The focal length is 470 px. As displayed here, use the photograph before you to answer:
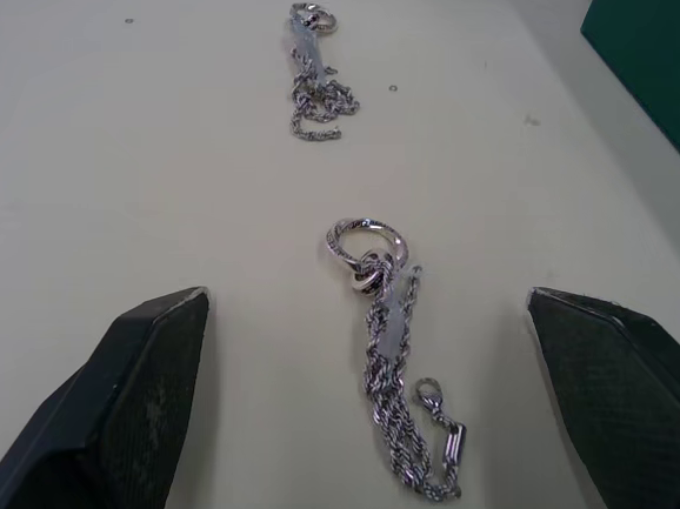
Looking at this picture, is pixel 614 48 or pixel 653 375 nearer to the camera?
pixel 653 375

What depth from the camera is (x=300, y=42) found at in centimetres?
17.0

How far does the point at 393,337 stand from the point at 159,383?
0.05m

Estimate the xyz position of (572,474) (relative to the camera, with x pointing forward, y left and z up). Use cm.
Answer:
(8.3, -4.2, -4.0)

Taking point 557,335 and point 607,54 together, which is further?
point 607,54

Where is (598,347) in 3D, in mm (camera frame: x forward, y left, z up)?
(75, -41, -15)

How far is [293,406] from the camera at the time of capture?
0.290 ft

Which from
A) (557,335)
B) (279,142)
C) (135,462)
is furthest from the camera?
(279,142)

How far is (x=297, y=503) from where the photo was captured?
78 mm

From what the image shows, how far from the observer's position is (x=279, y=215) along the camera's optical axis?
0.12 metres

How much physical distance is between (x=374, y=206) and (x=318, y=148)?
0.03 meters

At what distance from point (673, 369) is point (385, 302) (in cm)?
5.2

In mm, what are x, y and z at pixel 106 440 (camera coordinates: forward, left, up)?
(56, 29, -23)

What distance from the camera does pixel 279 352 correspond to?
95 millimetres

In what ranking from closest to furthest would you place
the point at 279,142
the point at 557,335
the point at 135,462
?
the point at 135,462 → the point at 557,335 → the point at 279,142

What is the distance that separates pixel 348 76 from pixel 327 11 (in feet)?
0.16

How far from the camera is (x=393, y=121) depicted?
0.480ft

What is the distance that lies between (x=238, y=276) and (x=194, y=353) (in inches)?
0.86

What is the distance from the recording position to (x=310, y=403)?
0.291 feet

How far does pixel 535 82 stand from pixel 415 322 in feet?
0.37

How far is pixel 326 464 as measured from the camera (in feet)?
0.27

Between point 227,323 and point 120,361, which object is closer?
point 120,361

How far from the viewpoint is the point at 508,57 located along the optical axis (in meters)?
0.17
